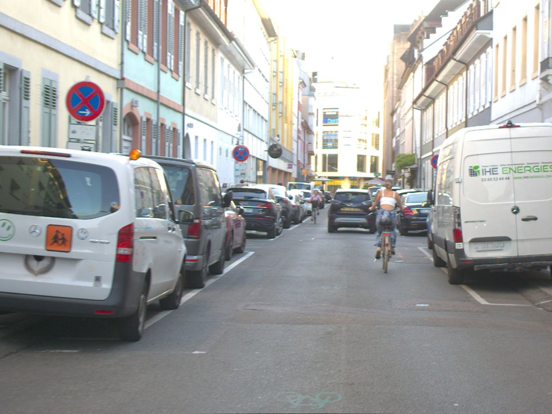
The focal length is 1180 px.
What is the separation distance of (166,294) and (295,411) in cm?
477

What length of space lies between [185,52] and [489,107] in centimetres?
1736

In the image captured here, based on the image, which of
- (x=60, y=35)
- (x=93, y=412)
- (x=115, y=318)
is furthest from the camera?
(x=60, y=35)

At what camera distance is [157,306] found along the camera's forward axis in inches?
491

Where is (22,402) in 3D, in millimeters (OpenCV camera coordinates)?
(-1862, 1428, 8724)

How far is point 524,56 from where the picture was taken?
42047 millimetres

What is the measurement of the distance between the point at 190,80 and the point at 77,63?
16135 millimetres

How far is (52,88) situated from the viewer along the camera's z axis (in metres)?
22.4

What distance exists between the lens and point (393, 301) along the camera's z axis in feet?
55.7

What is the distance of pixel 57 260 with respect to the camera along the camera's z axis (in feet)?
36.4

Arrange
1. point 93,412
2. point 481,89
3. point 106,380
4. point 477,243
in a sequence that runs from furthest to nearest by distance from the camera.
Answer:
point 481,89 > point 477,243 > point 106,380 > point 93,412

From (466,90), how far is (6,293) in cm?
5581

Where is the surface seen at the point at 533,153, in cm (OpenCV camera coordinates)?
(401, -84, 1833)

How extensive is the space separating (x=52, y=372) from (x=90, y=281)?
42.0 inches

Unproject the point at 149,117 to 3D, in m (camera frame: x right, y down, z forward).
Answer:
(-3.52, -2.46, 32.81)

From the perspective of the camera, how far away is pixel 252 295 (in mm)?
17744

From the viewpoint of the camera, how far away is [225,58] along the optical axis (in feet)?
168

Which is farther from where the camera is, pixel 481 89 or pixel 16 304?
pixel 481 89

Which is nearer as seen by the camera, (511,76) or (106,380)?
(106,380)

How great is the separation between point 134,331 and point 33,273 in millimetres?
1113

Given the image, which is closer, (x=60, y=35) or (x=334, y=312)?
(x=334, y=312)

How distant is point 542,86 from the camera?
37.4 meters

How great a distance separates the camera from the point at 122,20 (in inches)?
1140
